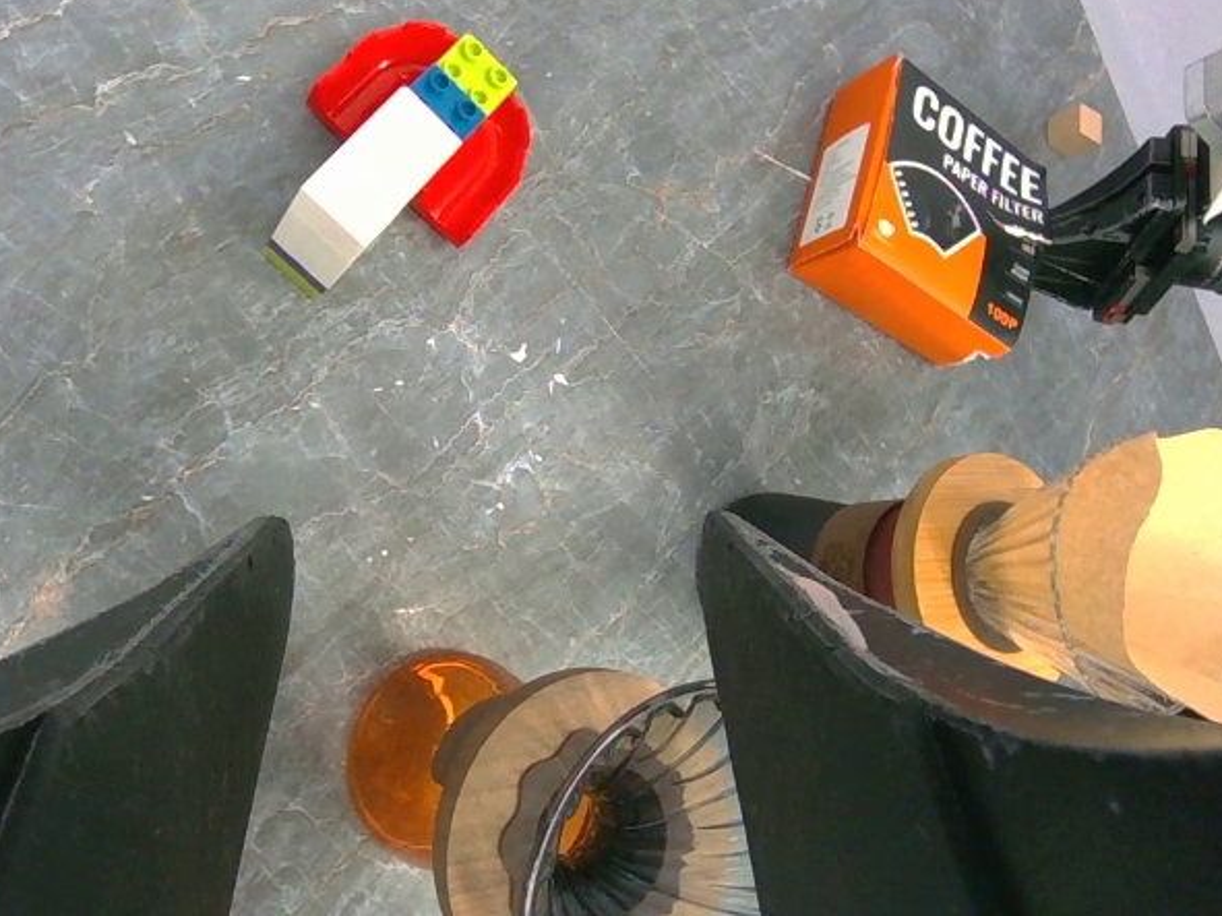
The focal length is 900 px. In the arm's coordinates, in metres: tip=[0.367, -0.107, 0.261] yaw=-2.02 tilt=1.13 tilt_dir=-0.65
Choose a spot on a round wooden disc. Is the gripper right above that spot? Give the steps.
Round wooden disc: pixel (968, 482)
Going straight down, the gripper lands at: (259, 579)
Gap right in the image ≈ 0.253 m
Gap up in the image ≈ 0.037 m
Image right, in the arm's axes = (cos(yaw), sin(yaw)) = (cos(-2.02), sin(-2.02)) = (-0.434, -0.901)
Image up, in the arm's axes = (-sin(yaw), cos(yaw)) = (0.901, -0.434)
Move = gap right × image right + gap up × image up = 0.253 × (-0.434, -0.901) + 0.037 × (0.901, -0.434) = (-0.076, -0.244) m
Target = tip + move = (0.367, -0.107) + (-0.076, -0.244) = (0.291, -0.351) m
Distance to move = √((-0.076)² + (-0.244)²) = 0.256 m
Lined up (within 0.02 m)? 0.256 ≥ 0.02, so no
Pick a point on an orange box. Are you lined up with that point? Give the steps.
Orange box: pixel (919, 238)
Going straight down, the gripper lands at: (259, 579)
Gap right in the image ≈ 0.341 m
Gap up in the image ≈ 0.189 m
Image right, in the arm's axes = (cos(yaw), sin(yaw)) = (cos(-2.02), sin(-2.02)) = (-0.434, -0.901)
Image up, in the arm's axes = (-sin(yaw), cos(yaw)) = (0.901, -0.434)
Move = gap right × image right + gap up × image up = 0.341 × (-0.434, -0.901) + 0.189 × (0.901, -0.434) = (0.022, -0.389) m
Target = tip + move = (0.367, -0.107) + (0.022, -0.389) = (0.389, -0.496) m
Distance to move = √(0.022² + (-0.389)²) = 0.390 m
Lined up (within 0.02 m)? 0.390 ≥ 0.02, so no
